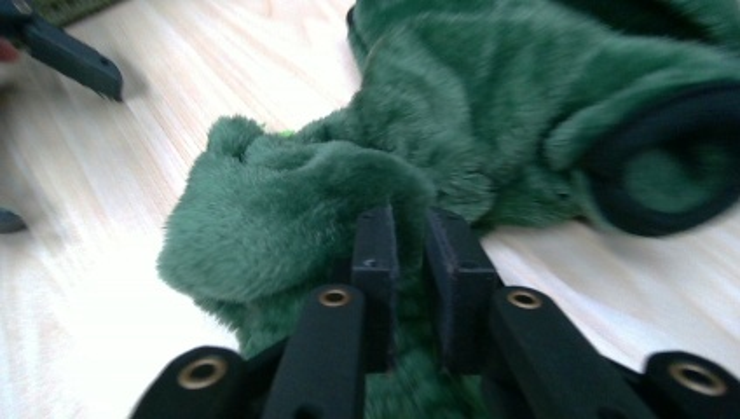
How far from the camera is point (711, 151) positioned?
10.5 cm

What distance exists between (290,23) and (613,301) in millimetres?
214

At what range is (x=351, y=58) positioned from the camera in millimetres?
203

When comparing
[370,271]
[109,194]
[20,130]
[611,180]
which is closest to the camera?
[370,271]

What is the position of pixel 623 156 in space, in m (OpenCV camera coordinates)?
(0.074, -0.015, 0.109)

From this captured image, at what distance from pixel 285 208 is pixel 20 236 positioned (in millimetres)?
151

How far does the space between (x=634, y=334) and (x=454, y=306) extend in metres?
0.093

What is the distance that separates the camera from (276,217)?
0.102 metres

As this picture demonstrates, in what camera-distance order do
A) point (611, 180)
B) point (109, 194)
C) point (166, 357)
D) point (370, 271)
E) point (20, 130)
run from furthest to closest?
point (20, 130), point (109, 194), point (166, 357), point (611, 180), point (370, 271)

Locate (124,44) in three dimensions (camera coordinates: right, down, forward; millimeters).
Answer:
(-150, -101, 231)

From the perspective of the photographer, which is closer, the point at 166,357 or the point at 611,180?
the point at 611,180

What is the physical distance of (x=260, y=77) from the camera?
8.01 inches

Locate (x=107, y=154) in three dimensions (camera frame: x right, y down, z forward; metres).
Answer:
(-0.131, -0.027, 0.189)

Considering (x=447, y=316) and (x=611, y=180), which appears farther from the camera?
(x=611, y=180)

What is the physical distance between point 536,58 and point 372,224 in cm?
8.3

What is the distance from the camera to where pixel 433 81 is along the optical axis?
0.448ft

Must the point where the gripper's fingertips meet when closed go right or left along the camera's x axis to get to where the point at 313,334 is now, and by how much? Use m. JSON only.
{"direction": "left", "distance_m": 0.018}

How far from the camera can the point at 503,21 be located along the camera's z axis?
13.5cm

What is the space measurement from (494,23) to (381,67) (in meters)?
0.044

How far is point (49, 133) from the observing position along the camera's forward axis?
0.200m

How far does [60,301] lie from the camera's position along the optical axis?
15.3 centimetres

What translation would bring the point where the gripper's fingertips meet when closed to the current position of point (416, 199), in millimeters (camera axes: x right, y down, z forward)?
(5, -9, -4)

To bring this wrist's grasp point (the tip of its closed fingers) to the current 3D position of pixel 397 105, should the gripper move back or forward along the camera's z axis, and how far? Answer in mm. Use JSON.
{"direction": "forward", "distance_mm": 24}

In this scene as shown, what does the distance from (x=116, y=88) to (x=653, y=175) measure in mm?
237

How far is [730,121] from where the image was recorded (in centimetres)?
9.8

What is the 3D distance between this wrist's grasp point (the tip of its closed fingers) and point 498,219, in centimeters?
5.1

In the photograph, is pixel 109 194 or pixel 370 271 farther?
pixel 109 194
